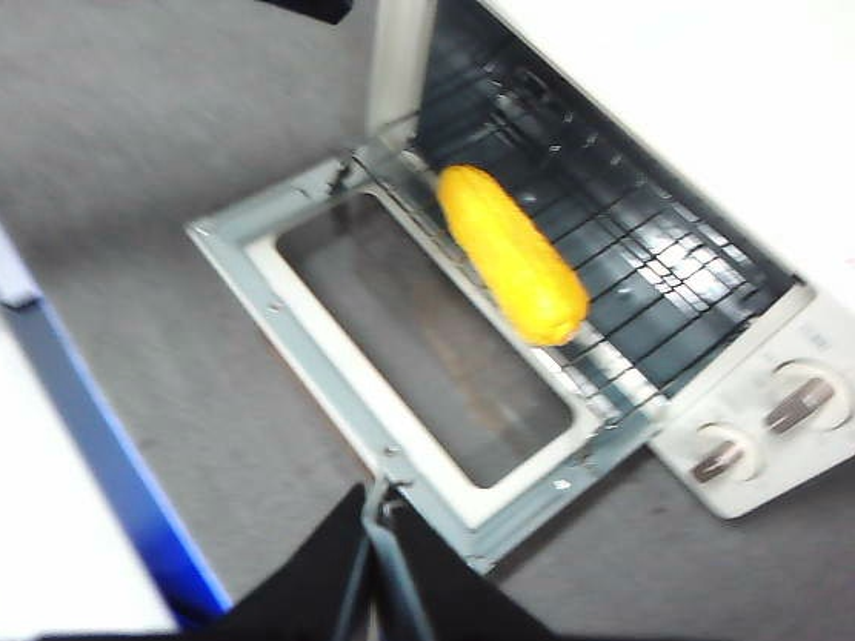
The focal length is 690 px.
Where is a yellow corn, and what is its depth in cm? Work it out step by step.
Position in the image: (540, 295)
Edges: (481, 274), (537, 231)
Apparent size = √((537 - 481)² + (274 - 231)²) = 71 px
Physical size ≈ 3.9 cm
Depth = focal length · physical size / apparent size = 690 · 3.9 / 71 = 37.9 cm
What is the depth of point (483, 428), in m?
0.46
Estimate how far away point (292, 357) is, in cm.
42.1
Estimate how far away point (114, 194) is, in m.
0.52
